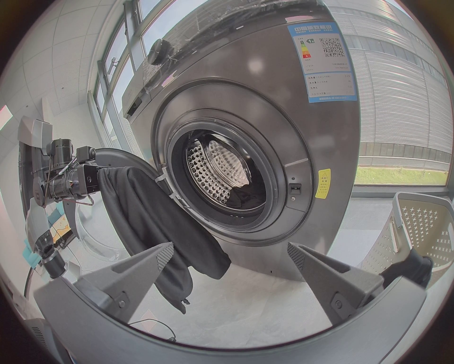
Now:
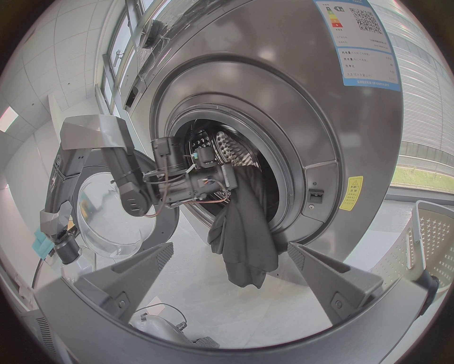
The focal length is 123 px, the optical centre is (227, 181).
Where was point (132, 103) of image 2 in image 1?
[134, 112]
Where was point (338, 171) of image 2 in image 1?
[310, 166]
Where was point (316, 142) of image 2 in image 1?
[291, 145]
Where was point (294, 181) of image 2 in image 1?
[277, 177]
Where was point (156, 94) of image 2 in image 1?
[159, 106]
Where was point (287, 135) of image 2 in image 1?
[269, 141]
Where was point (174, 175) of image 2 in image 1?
moved
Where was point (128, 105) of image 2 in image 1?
[129, 114]
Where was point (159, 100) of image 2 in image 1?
[162, 112]
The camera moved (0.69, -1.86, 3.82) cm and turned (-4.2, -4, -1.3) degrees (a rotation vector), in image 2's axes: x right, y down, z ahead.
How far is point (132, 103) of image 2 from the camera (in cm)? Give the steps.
Match in image 1: (134, 112)
Lens distortion: too large to triangulate
Depth by eye ≈ 26.0 cm
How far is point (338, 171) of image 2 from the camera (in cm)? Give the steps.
Match in image 1: (310, 166)
Lens distortion: too large to triangulate
Depth by eye ≈ 11.2 cm
